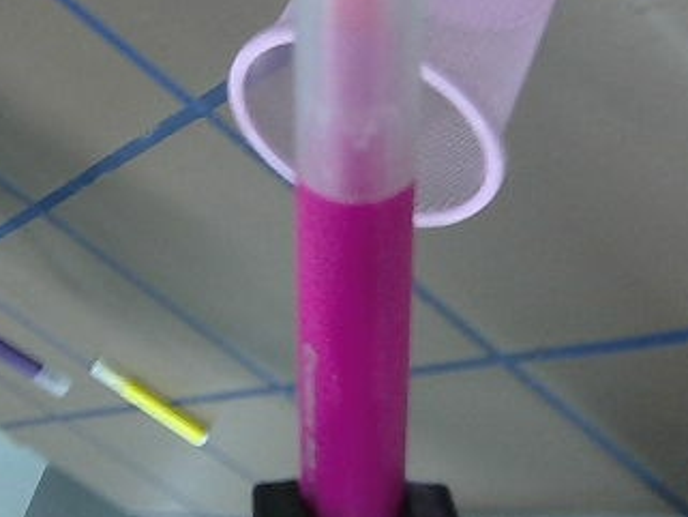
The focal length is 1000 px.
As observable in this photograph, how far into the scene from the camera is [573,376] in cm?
59.0

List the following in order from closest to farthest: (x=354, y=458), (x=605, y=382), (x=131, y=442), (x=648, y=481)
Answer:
(x=354, y=458)
(x=605, y=382)
(x=648, y=481)
(x=131, y=442)

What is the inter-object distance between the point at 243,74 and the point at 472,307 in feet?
0.94

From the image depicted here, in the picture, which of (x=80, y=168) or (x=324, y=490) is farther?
(x=80, y=168)

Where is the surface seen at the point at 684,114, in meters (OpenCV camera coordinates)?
(0.129, -0.055, 0.384)

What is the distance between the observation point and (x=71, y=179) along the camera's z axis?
0.64 meters

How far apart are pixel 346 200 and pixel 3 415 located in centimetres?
125.1

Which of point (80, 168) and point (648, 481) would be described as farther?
point (648, 481)

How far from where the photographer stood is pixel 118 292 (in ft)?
2.51

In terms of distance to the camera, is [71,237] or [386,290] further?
[71,237]

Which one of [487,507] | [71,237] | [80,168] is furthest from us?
[487,507]

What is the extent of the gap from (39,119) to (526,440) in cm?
38.1

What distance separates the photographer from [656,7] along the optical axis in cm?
34.8

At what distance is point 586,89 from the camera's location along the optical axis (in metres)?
0.39

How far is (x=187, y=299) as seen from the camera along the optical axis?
2.373ft

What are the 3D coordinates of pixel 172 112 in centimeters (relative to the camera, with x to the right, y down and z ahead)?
(-9.2, -7.8, 52.5)

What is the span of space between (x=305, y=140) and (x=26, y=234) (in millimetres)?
662

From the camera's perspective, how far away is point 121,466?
1237 millimetres

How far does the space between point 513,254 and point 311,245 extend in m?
0.39

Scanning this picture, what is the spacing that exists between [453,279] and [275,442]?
40.9cm

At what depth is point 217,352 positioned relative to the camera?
78.8 cm

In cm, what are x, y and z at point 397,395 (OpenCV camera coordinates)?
(0.7, 1.9, 14.1)

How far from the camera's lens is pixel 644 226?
45.0 cm
